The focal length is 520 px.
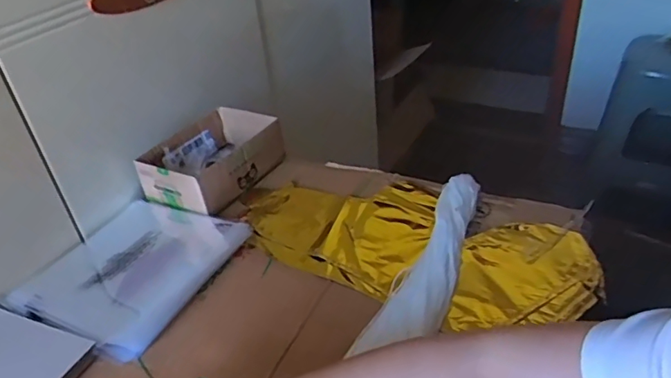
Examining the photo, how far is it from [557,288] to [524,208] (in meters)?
0.15

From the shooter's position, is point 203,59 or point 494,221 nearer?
point 494,221

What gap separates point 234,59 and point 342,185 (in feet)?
1.32

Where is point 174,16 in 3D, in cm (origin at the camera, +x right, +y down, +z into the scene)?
(-28.5, -30.5, 92.9)

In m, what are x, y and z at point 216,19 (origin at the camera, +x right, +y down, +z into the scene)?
(-0.217, -0.311, 0.959)

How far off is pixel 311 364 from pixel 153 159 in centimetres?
42.4

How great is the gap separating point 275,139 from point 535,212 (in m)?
0.39

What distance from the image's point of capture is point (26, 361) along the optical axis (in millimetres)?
599

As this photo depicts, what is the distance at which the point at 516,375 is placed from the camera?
36.7 centimetres

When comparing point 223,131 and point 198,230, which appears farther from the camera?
point 223,131

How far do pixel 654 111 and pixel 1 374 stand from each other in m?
2.34

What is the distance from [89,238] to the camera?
735 millimetres

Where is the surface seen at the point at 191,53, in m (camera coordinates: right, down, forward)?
(-0.273, -0.257, 0.996)

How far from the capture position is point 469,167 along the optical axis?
2.88 metres

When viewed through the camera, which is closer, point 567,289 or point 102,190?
point 567,289

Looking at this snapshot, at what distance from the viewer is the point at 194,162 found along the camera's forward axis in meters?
0.85

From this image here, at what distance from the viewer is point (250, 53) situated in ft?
3.43

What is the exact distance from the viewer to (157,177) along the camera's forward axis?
28.88 inches

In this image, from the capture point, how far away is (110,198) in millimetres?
833

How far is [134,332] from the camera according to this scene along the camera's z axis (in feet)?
1.86

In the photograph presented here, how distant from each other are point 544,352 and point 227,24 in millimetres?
822

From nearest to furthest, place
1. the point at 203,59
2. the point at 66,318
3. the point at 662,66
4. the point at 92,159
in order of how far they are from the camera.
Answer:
1. the point at 66,318
2. the point at 92,159
3. the point at 203,59
4. the point at 662,66

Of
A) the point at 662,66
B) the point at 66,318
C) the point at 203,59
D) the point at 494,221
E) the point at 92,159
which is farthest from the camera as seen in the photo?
the point at 662,66
